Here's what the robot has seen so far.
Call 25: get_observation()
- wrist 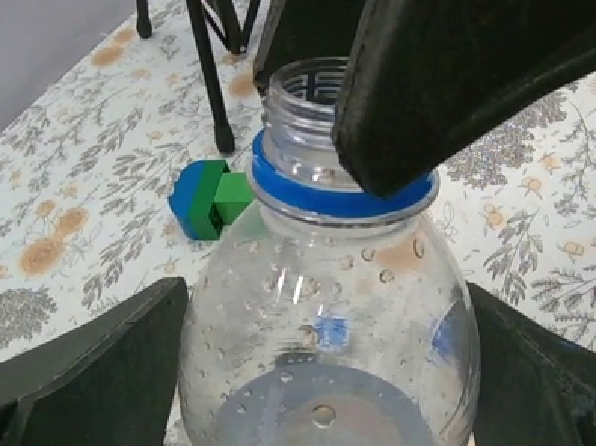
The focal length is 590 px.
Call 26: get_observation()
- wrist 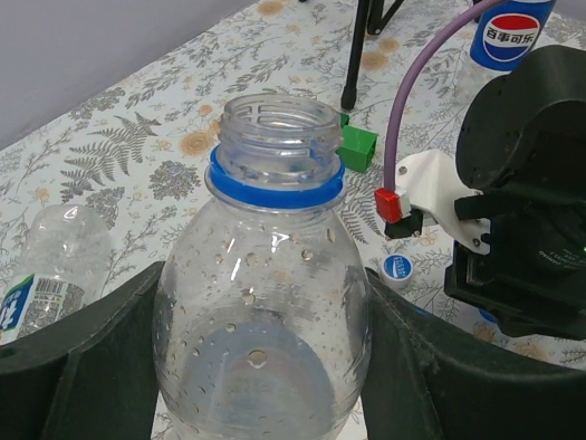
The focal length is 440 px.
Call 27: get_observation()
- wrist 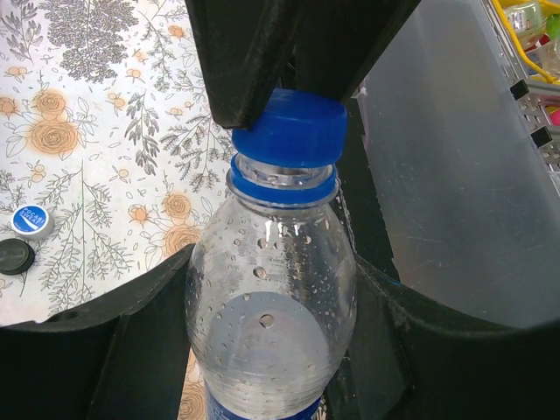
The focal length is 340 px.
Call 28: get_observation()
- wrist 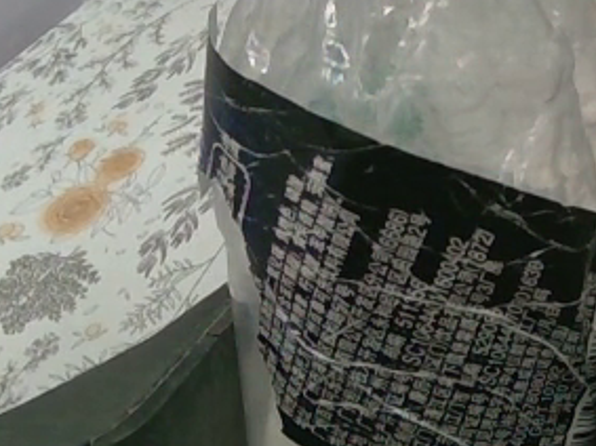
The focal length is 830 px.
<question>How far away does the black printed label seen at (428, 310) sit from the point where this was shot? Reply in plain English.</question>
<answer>Judging by eye, the black printed label seen at (428, 310) is 9 cm from the camera.</answer>
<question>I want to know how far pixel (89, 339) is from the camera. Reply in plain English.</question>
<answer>In this image, the depth of pixel (89, 339) is roughly 44 cm.</answer>
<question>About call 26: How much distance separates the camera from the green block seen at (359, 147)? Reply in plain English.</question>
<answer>Relative to the camera, the green block seen at (359, 147) sits at a depth of 47 cm.</answer>
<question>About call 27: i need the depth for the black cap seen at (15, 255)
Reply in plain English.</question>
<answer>The black cap seen at (15, 255) is at a depth of 29 cm.</answer>
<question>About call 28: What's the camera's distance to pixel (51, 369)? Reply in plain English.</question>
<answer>The distance from the camera to pixel (51, 369) comes out to 44 cm.</answer>
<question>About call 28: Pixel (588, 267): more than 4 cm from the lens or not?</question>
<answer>Yes.</answer>
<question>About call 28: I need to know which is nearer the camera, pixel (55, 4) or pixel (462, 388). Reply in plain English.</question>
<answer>Of pixel (55, 4) and pixel (462, 388), the camera is closer to pixel (462, 388).</answer>
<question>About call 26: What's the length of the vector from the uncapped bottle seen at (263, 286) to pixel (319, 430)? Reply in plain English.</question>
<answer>Between the uncapped bottle seen at (263, 286) and pixel (319, 430), the distance is 4 cm.</answer>
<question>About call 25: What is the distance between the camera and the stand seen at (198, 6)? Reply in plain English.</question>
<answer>The range from the camera to the stand seen at (198, 6) is 51 cm.</answer>
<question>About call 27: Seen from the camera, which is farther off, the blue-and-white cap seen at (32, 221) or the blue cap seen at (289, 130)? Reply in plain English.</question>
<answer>Of the blue-and-white cap seen at (32, 221) and the blue cap seen at (289, 130), the camera is farther from the blue-and-white cap.</answer>
